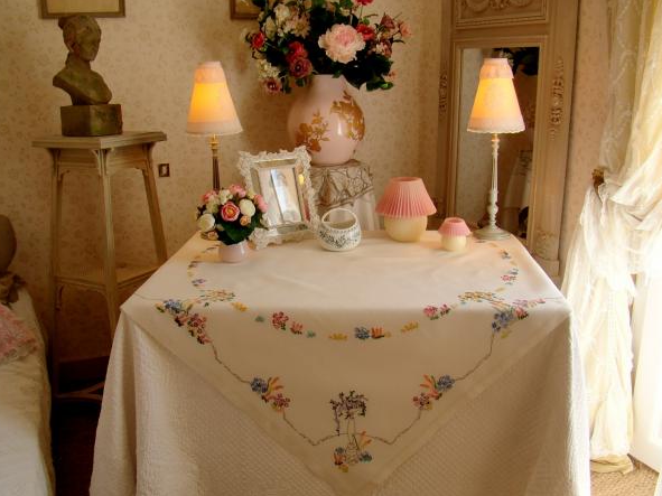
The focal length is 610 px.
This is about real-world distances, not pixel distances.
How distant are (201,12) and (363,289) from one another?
1.51 metres

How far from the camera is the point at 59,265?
2509 mm

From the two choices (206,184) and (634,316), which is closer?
(634,316)

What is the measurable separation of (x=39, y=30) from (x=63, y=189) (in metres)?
0.64

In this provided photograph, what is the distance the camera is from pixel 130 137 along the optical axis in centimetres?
220

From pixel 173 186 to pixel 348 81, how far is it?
91 cm

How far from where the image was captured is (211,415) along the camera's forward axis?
5.27 ft

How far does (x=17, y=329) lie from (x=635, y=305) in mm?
2114

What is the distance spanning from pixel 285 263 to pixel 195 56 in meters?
1.17

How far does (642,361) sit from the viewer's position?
2061mm

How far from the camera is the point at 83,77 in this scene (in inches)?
85.2

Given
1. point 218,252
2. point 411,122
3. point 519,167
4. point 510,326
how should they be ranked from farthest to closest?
point 411,122 > point 519,167 > point 218,252 > point 510,326

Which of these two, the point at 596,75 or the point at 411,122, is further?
the point at 411,122

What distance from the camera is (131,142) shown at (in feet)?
7.25

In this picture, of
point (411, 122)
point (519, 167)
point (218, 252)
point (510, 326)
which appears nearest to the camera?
point (510, 326)

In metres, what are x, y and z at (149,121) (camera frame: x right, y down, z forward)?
(-0.77, -0.54, 2.57)

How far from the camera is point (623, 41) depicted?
1.80m

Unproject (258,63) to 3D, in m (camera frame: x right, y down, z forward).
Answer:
(-0.27, -0.70, 2.28)

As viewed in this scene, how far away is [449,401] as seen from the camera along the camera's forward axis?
1.54 metres

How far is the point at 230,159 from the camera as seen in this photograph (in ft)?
8.83

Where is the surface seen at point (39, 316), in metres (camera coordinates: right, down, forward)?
(-1.29, 0.30, 2.65)

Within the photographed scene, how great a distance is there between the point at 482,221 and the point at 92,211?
5.40 ft

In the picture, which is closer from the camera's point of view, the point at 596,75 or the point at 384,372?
the point at 384,372
